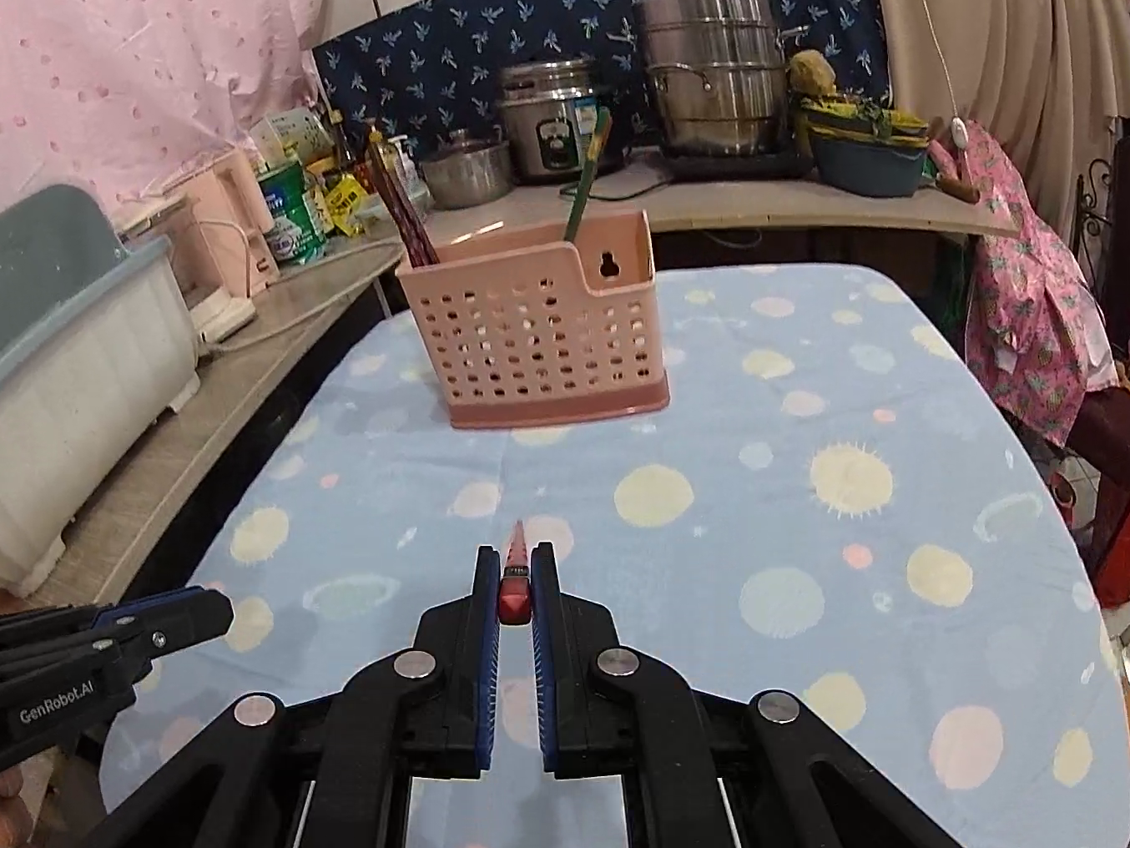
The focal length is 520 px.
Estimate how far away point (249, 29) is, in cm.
78.7
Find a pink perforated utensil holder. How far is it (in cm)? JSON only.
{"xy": [539, 328], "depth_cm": 36.8}
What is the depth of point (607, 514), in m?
0.331
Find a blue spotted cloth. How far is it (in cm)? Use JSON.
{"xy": [831, 524], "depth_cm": 27.3}
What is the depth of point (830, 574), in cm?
24.9
